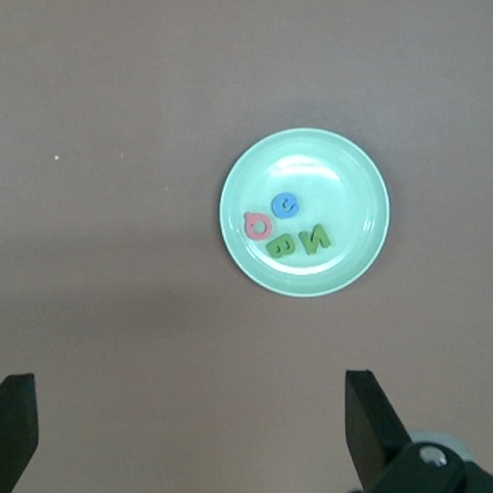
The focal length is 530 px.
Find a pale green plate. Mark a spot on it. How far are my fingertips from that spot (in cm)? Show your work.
Where the fingertips would meet: at (190, 381), depth ≈ 16.4 cm
Pale green plate: at (305, 209), depth ≈ 63.3 cm
Ahead = object depth - fingertip depth = 63.3 - 16.4 = 46.9 cm
Right of the fingertips ≈ 10.7 cm
Down from the fingertips ≈ -3.7 cm
Straight-line distance = √(ahead² + right² + down²) = √(46.9² + 10.7² + (-3.7)²) = 48.2 cm
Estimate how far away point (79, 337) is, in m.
0.66
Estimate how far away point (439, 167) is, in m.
0.63
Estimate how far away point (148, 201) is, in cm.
64.6
